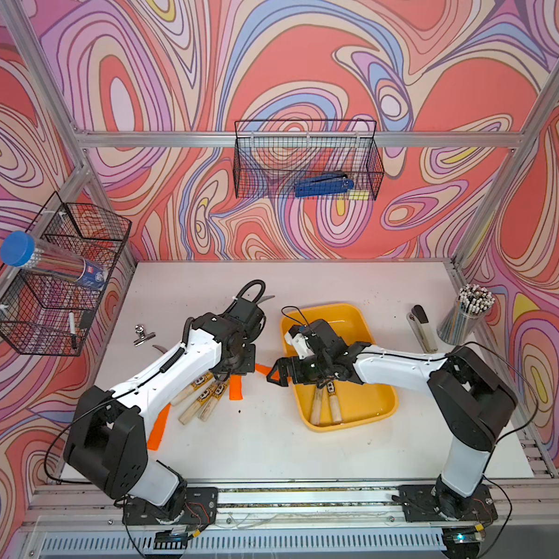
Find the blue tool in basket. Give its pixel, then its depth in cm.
(340, 182), 88.1 cm
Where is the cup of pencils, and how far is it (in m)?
(473, 301), 0.881 m
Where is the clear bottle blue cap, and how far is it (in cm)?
(19, 249), 63.4 cm
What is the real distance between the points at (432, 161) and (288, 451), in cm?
89.1
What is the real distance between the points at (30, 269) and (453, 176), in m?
1.109
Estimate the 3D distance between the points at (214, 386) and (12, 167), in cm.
66.9
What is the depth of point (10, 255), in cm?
63.1
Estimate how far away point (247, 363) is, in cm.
75.8
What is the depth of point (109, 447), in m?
0.424
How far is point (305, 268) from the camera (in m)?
1.263
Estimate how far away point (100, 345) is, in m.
1.055
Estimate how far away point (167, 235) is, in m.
1.176
